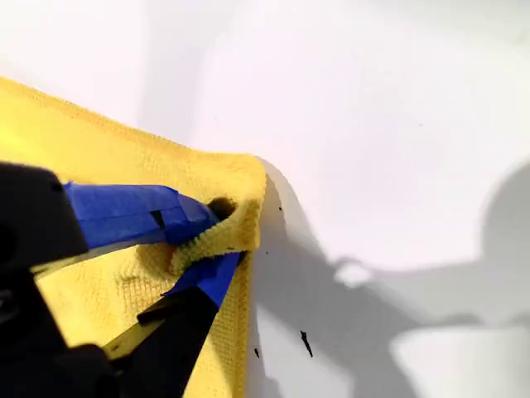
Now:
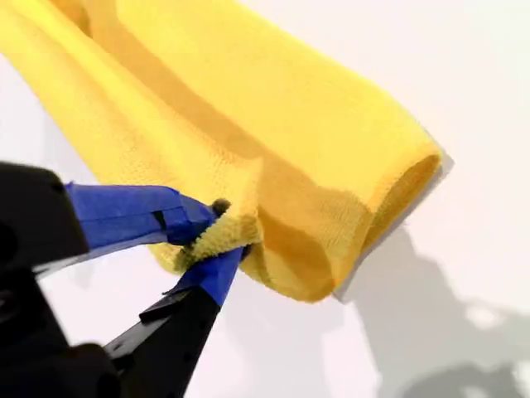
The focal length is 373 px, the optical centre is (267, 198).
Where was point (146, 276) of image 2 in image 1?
out of view
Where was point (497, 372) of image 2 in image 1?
out of view
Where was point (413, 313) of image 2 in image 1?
out of view
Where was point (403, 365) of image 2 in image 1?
out of view
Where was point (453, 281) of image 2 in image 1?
out of view
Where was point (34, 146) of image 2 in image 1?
out of view
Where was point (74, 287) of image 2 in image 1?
out of view
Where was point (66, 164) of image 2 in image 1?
out of view
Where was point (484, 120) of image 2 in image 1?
out of view
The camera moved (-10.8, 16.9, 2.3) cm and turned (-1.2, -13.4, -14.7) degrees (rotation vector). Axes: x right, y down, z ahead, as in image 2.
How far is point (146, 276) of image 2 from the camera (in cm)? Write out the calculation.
In image 1: out of view, so can't triangulate
Estimated depth ≈ 33.5 cm
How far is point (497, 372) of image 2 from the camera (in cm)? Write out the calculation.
In image 1: out of view, so can't triangulate
Estimated depth ≈ 15.7 cm
